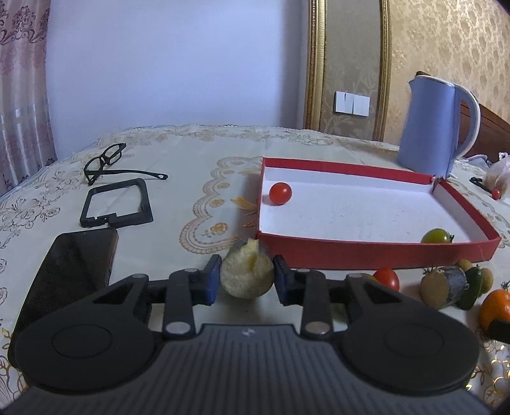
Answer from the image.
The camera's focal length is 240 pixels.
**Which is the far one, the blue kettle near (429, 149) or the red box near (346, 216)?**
The blue kettle

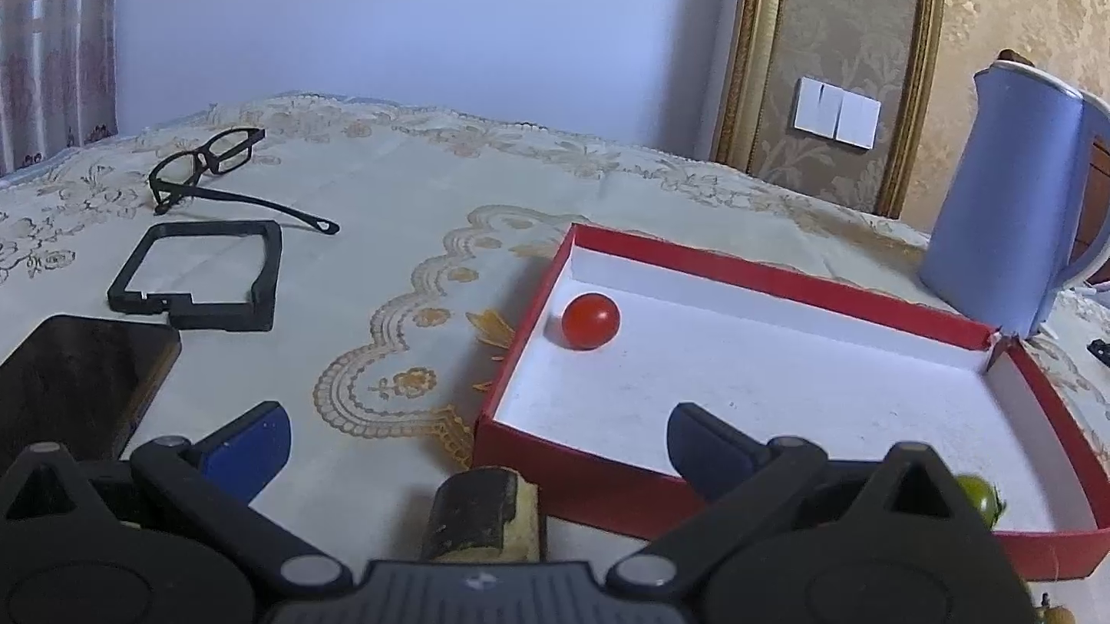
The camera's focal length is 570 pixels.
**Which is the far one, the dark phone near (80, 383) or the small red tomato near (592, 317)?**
The small red tomato

